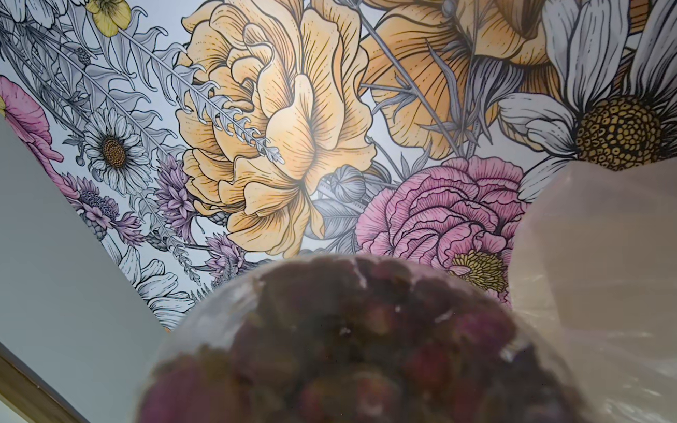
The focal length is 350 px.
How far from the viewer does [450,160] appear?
45.3cm

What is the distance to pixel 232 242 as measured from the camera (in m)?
0.58

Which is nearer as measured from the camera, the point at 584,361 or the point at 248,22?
the point at 584,361

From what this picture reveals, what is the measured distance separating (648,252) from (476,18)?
1.044 feet

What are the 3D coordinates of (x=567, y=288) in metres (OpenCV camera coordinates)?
(0.104, 0.034, 0.157)

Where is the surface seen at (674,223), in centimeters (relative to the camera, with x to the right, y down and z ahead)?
(13.2, 0.5, 14.0)

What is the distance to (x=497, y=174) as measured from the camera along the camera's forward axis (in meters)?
0.45

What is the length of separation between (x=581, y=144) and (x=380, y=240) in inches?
10.44

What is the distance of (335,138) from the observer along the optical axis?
1.539ft

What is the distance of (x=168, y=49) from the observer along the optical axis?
0.46 meters

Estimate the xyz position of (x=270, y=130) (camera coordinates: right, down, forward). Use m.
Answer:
(-0.093, -0.097, 0.482)

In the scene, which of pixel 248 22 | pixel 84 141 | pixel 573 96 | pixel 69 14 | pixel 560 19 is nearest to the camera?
pixel 560 19

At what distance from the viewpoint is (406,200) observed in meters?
0.49

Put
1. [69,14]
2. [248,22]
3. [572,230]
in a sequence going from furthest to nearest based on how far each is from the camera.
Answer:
[69,14]
[248,22]
[572,230]

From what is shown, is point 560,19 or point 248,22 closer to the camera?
point 560,19

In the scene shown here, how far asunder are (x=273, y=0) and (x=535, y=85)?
0.30 meters

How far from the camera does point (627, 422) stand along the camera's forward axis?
0.415 feet

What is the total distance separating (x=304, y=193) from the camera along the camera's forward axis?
512 mm

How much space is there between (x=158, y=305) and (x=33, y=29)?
45.6 centimetres

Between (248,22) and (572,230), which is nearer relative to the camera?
(572,230)

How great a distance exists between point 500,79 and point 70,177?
25.88 inches

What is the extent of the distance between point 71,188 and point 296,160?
41.4cm

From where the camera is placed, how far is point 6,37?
0.49 meters
